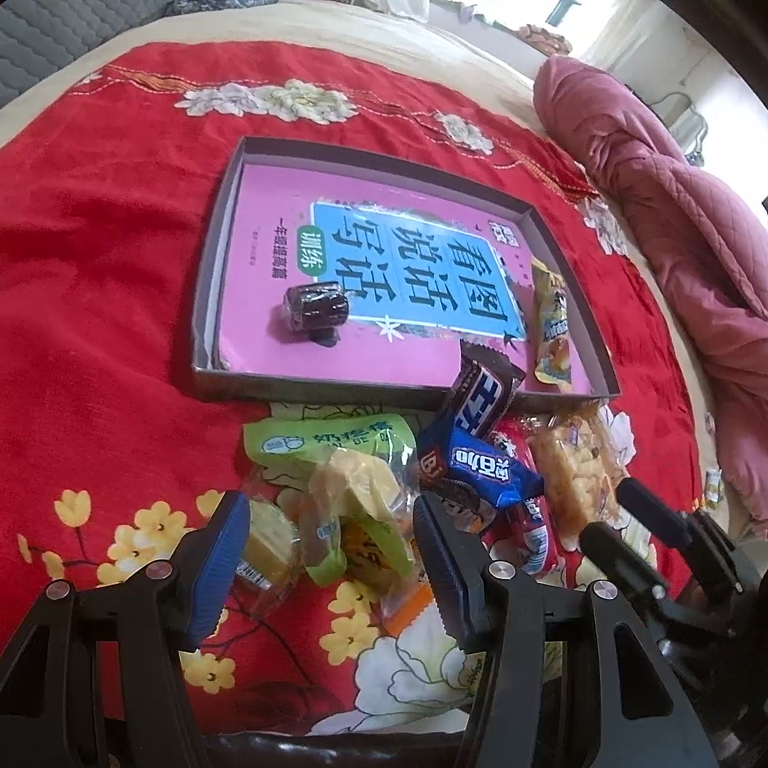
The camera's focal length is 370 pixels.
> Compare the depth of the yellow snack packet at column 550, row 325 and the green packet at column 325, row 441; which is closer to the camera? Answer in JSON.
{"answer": "green packet"}
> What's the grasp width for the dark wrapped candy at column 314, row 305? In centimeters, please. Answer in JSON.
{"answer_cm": 3.5}
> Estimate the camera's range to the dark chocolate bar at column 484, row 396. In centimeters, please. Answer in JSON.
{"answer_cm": 16.1}
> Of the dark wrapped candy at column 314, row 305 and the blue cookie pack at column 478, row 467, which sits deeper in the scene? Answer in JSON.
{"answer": "dark wrapped candy"}
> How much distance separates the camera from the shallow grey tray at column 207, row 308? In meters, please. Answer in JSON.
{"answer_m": 0.178}
